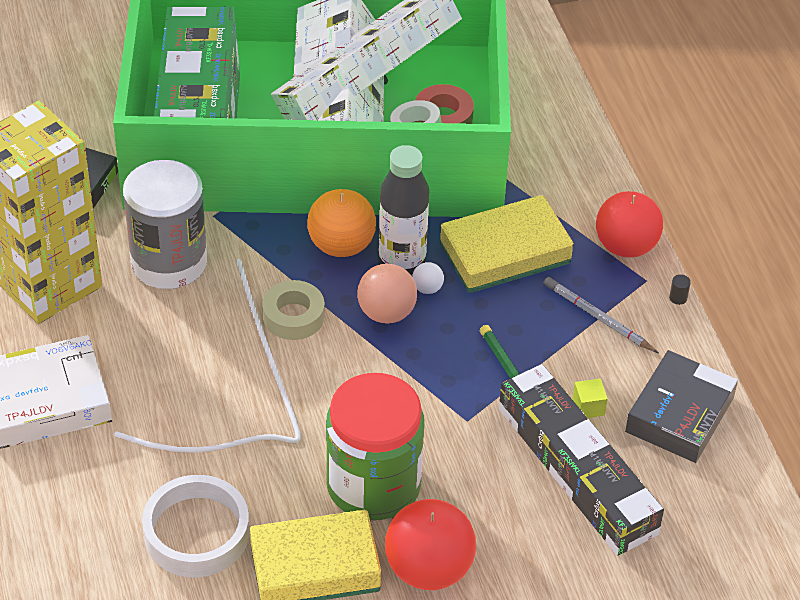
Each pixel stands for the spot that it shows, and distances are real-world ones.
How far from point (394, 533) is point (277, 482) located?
0.151m

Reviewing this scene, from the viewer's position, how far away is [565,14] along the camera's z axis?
12.065 ft

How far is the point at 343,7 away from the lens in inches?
84.35

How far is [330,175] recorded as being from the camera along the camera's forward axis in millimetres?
2038

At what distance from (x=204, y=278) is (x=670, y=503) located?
0.503 meters

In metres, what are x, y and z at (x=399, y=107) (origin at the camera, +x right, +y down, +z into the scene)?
(-0.001, -0.197, 2.127)

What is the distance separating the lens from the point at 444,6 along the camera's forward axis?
6.927 ft

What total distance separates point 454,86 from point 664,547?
58.7 centimetres

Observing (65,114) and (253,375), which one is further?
(65,114)

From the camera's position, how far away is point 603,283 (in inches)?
79.83

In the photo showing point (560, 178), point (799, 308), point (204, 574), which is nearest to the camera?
point (204, 574)

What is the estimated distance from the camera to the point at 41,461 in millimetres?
1871

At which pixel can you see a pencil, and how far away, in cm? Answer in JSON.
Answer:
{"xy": [598, 314], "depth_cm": 199.1}

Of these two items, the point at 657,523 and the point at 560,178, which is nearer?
the point at 657,523

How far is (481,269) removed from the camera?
1.997 meters

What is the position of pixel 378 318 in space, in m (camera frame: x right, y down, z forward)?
(-0.020, 0.017, 1.961)

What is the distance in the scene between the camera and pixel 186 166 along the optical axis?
1.964 m

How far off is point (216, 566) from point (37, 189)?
14.68 inches
